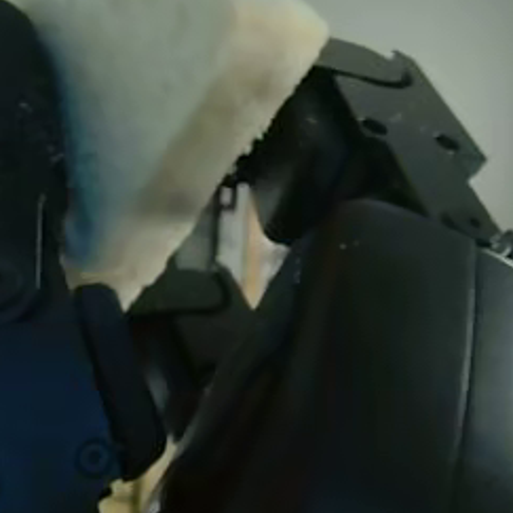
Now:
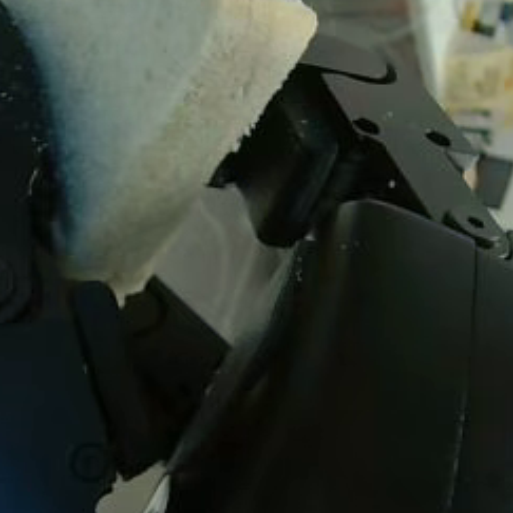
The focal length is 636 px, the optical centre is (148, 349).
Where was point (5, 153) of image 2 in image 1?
on the gripper
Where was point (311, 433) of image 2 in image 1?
on the gripper
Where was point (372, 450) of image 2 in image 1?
on the gripper
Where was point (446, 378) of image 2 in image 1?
on the gripper
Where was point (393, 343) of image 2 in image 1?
on the gripper
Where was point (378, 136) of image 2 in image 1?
on the gripper
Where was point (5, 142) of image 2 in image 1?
on the gripper
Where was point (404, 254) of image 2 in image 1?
on the gripper
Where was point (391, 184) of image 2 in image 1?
on the gripper
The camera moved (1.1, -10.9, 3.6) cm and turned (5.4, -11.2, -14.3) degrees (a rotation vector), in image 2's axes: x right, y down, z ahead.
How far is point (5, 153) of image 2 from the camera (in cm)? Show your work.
Match in image 1: it moves with the camera, so can't triangulate
Depth ~ 8.1 cm
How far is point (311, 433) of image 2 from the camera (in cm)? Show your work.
Match in image 1: it moves with the camera, so can't triangulate
Depth ~ 5.8 cm
